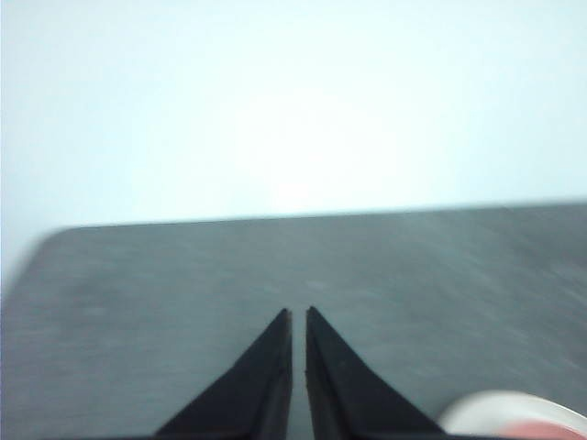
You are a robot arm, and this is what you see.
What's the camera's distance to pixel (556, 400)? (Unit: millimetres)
460 millimeters
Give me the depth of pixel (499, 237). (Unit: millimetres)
735 millimeters
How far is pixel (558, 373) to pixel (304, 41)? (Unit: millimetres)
550 millimeters
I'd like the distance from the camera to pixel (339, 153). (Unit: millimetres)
721 millimeters
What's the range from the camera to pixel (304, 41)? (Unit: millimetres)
619 millimeters
